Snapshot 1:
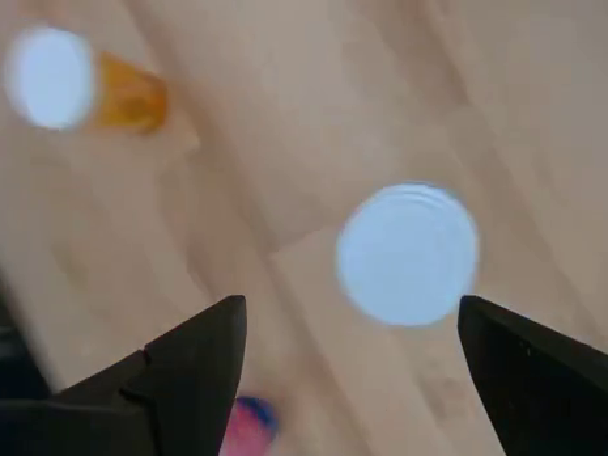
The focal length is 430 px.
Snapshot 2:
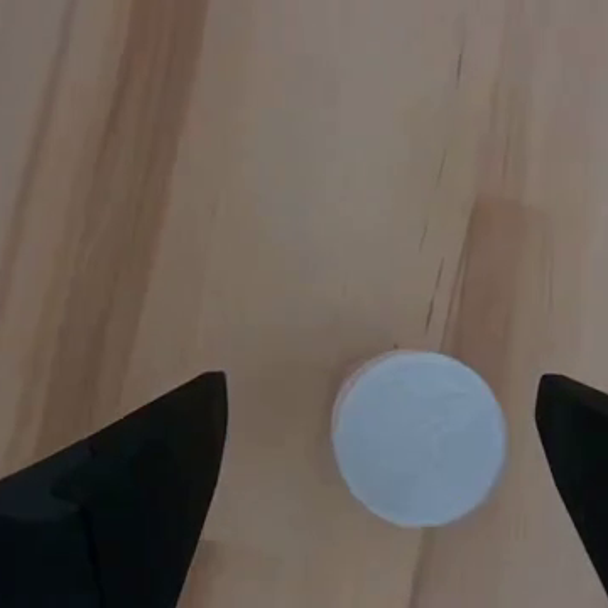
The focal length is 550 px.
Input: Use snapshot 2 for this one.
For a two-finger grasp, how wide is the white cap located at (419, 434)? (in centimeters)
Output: 3.8
